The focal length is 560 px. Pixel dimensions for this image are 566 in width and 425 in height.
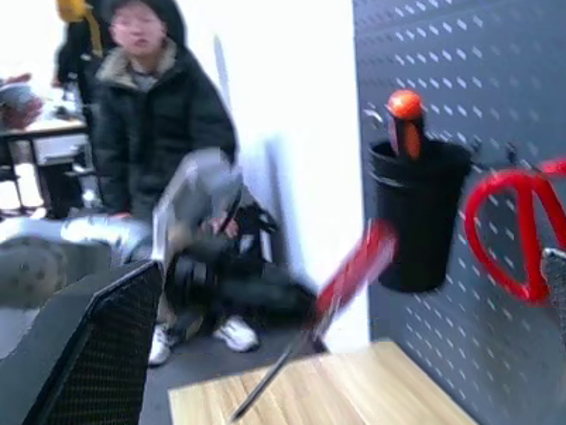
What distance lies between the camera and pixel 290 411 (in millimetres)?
603

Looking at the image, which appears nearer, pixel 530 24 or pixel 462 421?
pixel 530 24

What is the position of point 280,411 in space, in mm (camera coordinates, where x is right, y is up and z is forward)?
(-3, -219, 605)

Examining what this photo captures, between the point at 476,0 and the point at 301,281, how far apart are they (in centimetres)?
27.1

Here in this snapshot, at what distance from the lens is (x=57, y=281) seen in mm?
390

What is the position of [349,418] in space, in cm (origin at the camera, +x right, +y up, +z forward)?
(7.1, -21.8, 57.8)

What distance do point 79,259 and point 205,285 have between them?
0.107m

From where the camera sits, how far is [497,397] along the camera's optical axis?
507 millimetres

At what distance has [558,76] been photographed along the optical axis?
0.370m

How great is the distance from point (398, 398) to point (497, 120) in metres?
0.326

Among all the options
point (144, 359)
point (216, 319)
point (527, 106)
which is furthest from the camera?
point (527, 106)

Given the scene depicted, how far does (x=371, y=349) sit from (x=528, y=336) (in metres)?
0.295

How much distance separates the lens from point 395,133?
39.6 centimetres

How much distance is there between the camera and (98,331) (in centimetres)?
7.3

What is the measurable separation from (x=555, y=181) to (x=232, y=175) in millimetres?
225

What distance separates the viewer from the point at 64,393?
6.4 centimetres

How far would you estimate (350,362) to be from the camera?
691 millimetres

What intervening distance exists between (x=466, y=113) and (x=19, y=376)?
0.471 m

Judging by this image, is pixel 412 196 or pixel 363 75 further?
pixel 363 75

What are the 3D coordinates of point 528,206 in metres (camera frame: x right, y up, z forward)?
(0.137, 0.003, 0.306)

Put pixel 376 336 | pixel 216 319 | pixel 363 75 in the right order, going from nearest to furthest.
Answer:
pixel 216 319, pixel 363 75, pixel 376 336

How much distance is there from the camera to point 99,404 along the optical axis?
72 mm
